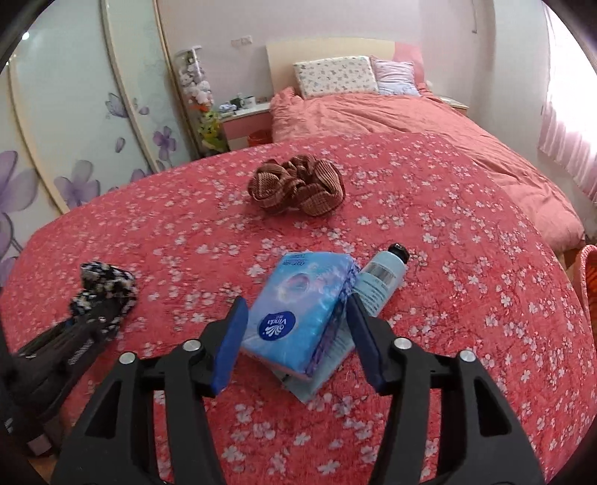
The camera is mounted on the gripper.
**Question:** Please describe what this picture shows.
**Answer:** A black gripper with blue tips is positioned over a red floral cloth holding a blue packet, a pale blue container with a black cap and two scrunchies, with a bed in the background.

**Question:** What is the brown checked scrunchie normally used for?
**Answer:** Tying back hair

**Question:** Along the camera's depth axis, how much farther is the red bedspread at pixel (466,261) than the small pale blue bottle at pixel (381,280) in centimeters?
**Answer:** 2.0cm

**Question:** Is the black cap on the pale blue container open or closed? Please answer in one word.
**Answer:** Closed

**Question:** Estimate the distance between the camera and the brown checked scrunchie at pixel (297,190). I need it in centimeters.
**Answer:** 19.2cm

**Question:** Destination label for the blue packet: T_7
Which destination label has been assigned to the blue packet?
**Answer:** T_7

